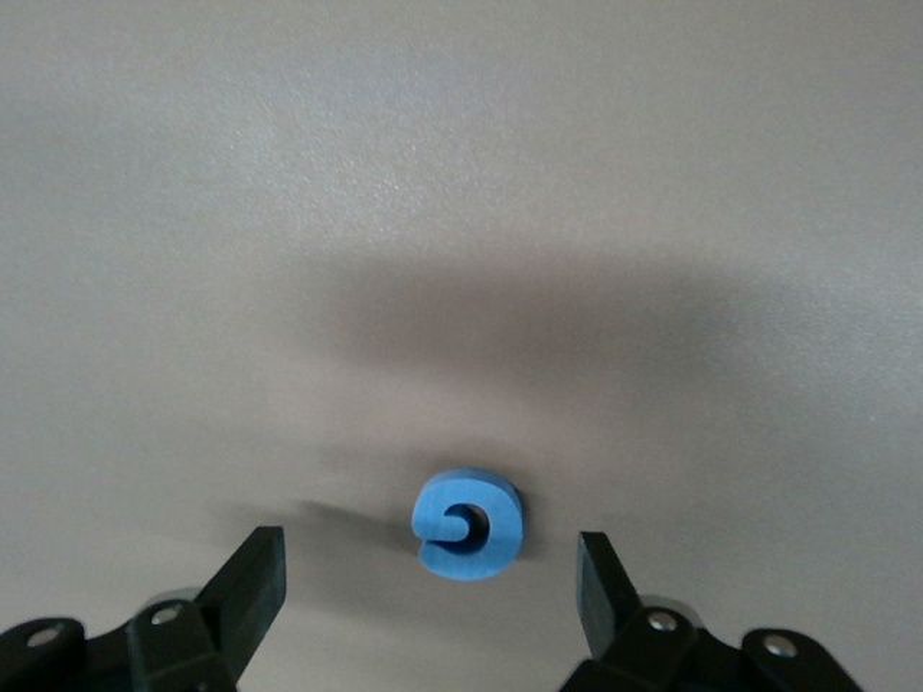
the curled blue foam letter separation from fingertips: 2 cm
